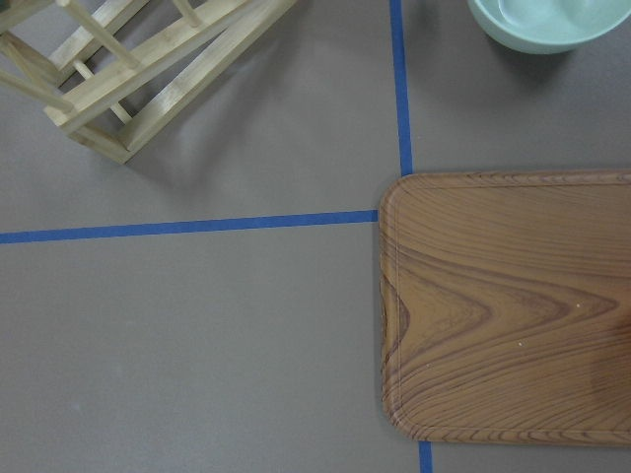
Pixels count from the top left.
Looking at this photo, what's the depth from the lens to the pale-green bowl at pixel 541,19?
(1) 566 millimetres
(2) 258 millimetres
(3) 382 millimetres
3
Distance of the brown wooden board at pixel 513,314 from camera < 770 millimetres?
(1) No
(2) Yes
2
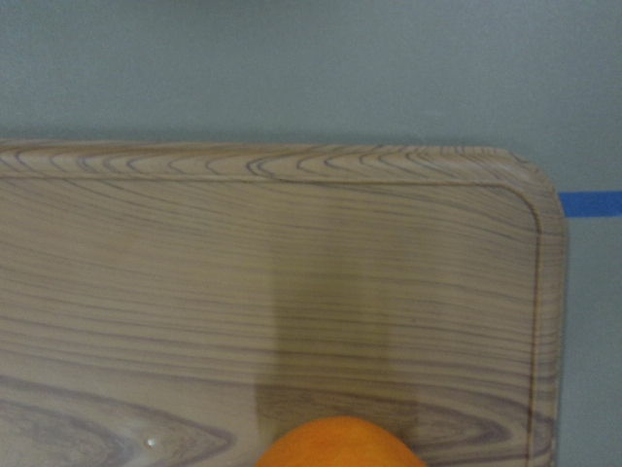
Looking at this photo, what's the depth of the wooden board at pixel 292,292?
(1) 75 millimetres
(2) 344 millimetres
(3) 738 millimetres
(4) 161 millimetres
4
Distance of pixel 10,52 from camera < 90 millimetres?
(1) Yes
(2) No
2
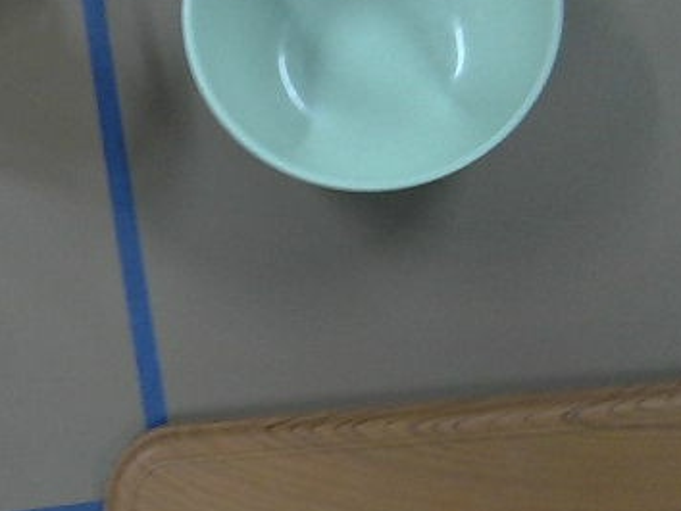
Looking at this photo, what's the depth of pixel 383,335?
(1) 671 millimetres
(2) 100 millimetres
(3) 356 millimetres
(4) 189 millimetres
3
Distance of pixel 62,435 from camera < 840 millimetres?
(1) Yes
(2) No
1
